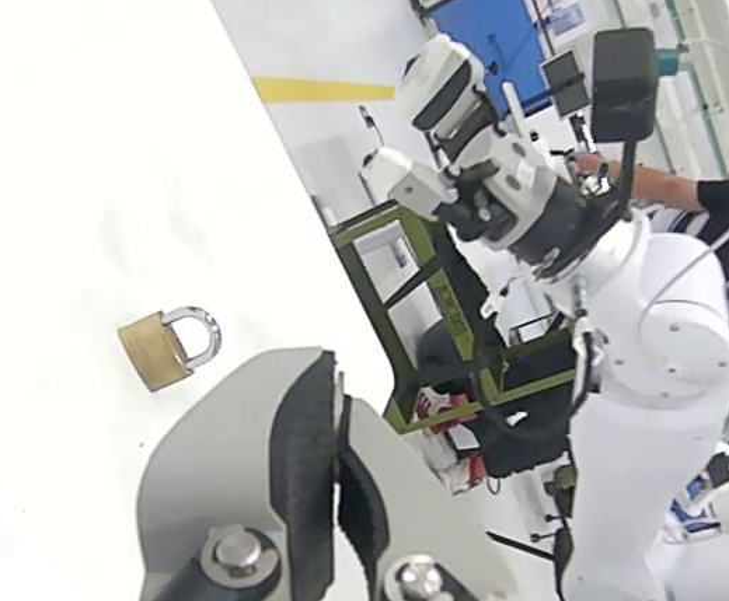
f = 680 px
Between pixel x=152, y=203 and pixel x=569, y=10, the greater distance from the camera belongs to pixel x=569, y=10.
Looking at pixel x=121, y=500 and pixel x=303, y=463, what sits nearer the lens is pixel x=303, y=463.
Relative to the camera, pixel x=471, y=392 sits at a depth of 2165 mm.
